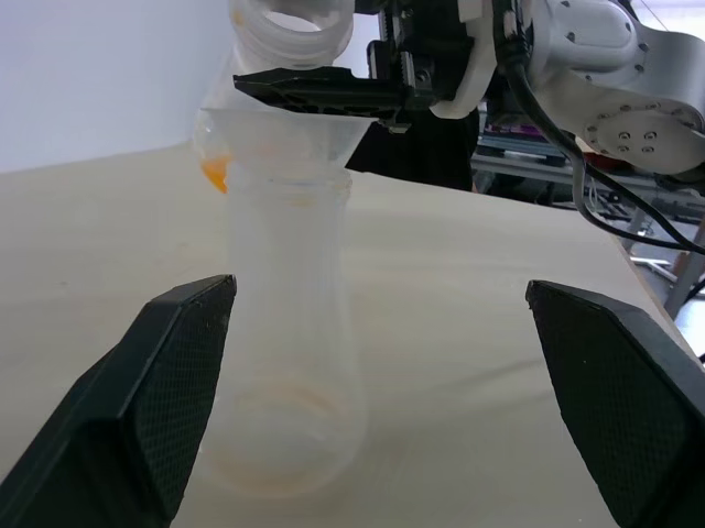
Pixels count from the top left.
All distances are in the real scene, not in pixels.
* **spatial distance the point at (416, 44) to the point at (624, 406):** 154 mm
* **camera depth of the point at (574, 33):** 199 mm
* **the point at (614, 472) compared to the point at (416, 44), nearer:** the point at (614, 472)
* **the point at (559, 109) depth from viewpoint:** 228 mm
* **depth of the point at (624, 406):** 67 mm
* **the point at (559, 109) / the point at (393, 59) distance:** 103 mm
